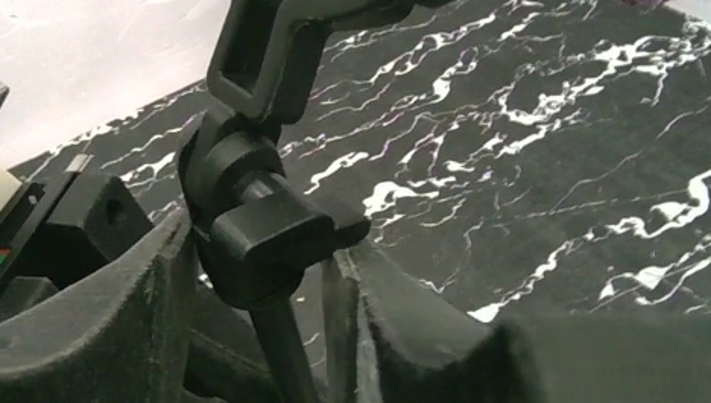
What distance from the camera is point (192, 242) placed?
0.138 metres

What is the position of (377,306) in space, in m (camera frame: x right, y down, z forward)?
(0.003, 0.014, 0.091)

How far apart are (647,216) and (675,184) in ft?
0.125

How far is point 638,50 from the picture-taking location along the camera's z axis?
0.596 metres

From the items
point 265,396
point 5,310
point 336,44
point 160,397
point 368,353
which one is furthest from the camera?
point 336,44

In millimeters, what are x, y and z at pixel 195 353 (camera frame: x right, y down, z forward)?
(-45, 42, 184)

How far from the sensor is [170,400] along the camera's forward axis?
128 millimetres

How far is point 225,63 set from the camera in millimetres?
119

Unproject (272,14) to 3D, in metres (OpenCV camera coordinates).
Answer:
(-0.015, -0.034, 0.117)

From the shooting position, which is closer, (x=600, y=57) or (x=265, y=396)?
(x=265, y=396)

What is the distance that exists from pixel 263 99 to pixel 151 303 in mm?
39

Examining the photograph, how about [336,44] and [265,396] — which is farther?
[336,44]

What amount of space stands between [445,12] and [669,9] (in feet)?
0.678

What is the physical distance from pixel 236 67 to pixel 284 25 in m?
0.014

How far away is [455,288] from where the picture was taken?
45.0 cm

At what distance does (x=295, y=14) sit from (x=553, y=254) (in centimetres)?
38.1

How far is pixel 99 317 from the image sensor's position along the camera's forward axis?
0.083 m

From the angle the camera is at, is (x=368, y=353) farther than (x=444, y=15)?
No

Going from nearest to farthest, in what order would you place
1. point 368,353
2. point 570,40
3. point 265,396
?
point 368,353, point 265,396, point 570,40

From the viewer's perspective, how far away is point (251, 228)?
117 millimetres

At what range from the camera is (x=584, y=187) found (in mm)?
495

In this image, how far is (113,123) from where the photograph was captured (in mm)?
631

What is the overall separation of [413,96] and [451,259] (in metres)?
0.186
